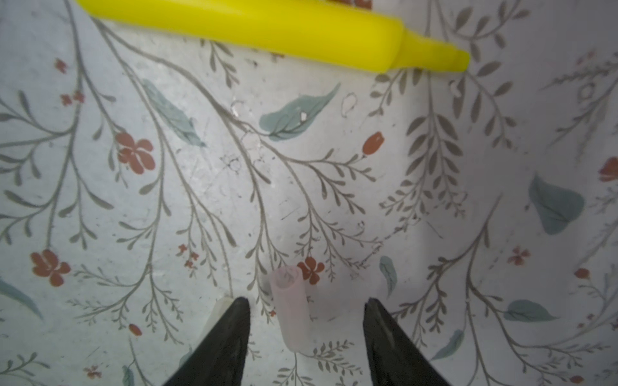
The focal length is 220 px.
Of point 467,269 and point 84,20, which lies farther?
point 467,269

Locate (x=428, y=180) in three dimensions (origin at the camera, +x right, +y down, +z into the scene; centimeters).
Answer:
(5.2, -0.3, 9.2)

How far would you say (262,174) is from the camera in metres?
0.089

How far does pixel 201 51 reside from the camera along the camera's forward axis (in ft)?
0.246

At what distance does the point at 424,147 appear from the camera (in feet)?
0.286

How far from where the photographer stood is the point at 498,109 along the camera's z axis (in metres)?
0.083

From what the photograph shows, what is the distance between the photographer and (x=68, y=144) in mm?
84

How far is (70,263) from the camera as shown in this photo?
10.1 centimetres

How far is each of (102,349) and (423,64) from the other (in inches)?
7.92

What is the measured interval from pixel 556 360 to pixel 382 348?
0.144 m

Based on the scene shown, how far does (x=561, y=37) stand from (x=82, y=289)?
0.225 metres

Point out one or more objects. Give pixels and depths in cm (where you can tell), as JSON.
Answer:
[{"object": "yellow pen", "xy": [266, 30], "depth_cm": 6.5}, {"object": "clear cap", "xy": [290, 301]}]

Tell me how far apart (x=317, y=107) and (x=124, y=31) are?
0.069 metres

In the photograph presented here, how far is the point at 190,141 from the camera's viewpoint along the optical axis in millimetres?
85

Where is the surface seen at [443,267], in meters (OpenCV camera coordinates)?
(0.068, 0.037, 0.107)

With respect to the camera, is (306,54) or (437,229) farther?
(437,229)

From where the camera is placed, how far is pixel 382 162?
89mm
